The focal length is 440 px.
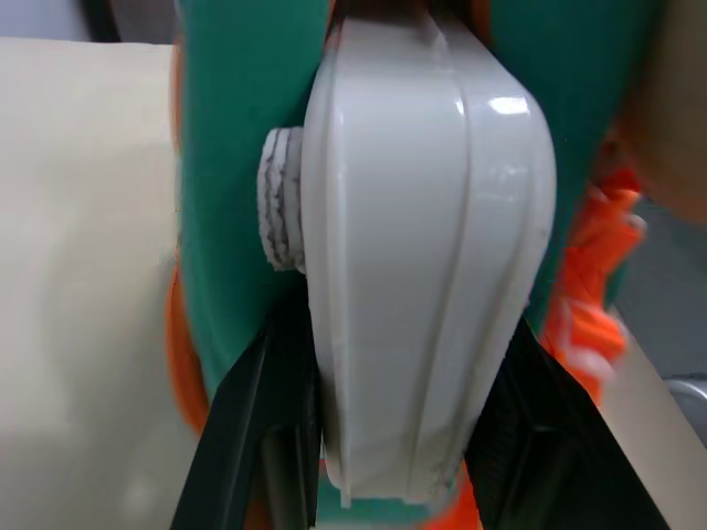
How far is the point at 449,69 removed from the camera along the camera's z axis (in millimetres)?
63

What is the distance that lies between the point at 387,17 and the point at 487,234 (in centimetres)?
4.8

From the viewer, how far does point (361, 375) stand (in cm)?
6.1

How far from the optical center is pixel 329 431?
71mm

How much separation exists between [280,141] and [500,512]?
64 millimetres

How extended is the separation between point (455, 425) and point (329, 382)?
21mm

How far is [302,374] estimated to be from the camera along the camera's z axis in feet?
0.21

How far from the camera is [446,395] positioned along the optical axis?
0.209ft

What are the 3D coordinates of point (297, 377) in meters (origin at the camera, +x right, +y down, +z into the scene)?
(-0.008, 0.016, 0.063)

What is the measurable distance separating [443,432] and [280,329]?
31 millimetres

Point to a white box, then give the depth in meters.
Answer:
[425,253], 0.055 meters

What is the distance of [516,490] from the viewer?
6.2 centimetres

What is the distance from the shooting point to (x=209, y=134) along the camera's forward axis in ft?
0.23

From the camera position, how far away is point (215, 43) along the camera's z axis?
0.06 meters

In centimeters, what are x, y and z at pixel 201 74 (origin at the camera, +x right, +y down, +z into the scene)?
(-2.3, -3.0, 6.6)
